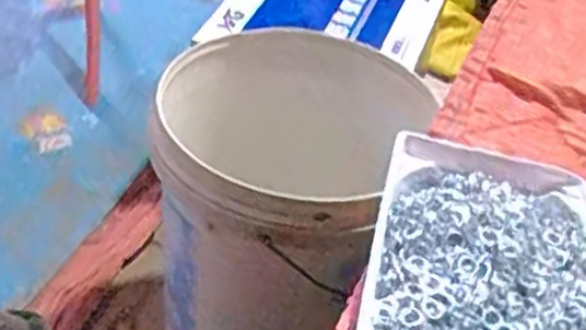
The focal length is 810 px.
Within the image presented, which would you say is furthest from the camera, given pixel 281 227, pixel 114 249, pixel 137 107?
pixel 137 107

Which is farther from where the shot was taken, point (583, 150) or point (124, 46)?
point (124, 46)

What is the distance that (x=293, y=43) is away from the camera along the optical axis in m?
0.917

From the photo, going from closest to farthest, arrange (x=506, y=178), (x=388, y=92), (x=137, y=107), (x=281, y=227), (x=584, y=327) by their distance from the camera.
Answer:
(x=584, y=327) < (x=506, y=178) < (x=281, y=227) < (x=388, y=92) < (x=137, y=107)

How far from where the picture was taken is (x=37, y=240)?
1097mm

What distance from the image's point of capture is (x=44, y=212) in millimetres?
1125

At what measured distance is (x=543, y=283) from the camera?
0.516 m

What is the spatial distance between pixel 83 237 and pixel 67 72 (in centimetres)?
30.8

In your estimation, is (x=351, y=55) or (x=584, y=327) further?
(x=351, y=55)

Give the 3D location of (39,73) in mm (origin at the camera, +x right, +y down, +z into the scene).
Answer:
(-397, -143, 1268)

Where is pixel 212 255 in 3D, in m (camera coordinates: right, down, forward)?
(-0.079, 0.088, 0.790)

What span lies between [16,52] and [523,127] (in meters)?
0.867

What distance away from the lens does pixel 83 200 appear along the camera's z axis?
113.4 cm

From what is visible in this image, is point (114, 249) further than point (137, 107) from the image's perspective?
No

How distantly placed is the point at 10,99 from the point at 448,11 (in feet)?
2.260

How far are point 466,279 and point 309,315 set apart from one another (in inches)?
11.15

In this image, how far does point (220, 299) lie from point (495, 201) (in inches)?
14.10

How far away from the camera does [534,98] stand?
0.669m

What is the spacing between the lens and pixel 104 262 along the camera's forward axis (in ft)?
3.516

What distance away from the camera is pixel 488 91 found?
68.0 centimetres

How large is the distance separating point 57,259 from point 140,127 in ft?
0.745

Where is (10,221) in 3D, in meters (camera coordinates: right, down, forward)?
(-0.392, 0.078, 1.113)

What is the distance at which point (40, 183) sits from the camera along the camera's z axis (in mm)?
1160
